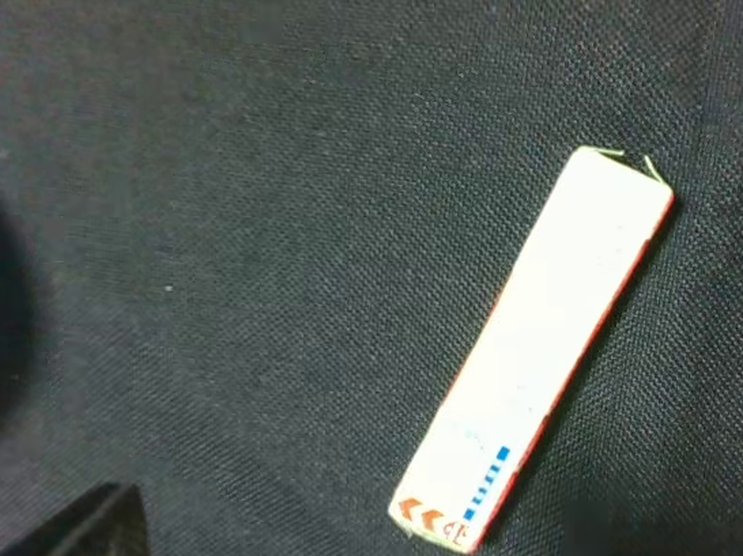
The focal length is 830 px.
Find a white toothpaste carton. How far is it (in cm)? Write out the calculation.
Pixel: (604, 210)
Edges: (421, 535), (627, 167)
Span in the image = sqrt((627 - 421)**2 + (535 - 167)**2) = 422 px
True span ~ 12.5 cm
Distance = focal length * true span / span in the image = 830 * 12.5 / 422 = 24.6 cm
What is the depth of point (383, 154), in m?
0.251
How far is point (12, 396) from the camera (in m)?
0.281
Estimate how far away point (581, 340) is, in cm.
23.7
